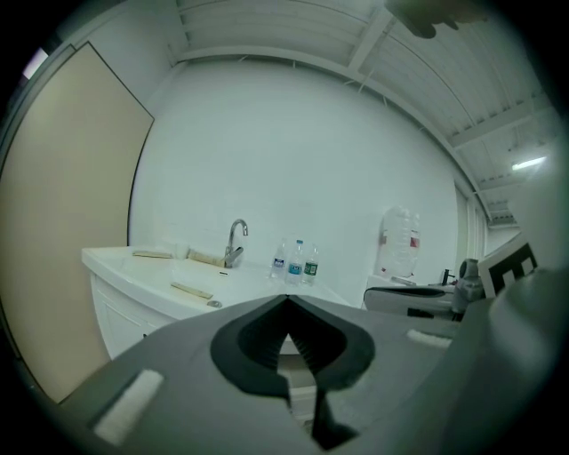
> At what distance from the camera does the tap seen at (230, 258) appear?
Options: 629 mm | 358 mm | 116 mm | 204 mm
629 mm
> If I'm looking through this camera, how far away is the point at (259, 241)?
Options: 1396 mm | 744 mm
744 mm
> depth of the point at (273, 187)
Options: 1453 mm | 401 mm | 764 mm
764 mm
> Out of the point at (317, 202) and the point at (298, 249), which one is the farther away?
Options: the point at (317, 202) | the point at (298, 249)
the point at (317, 202)
> In this image, is the point at (260, 178) over 400 mm away from the camera?
Options: No | Yes
Yes
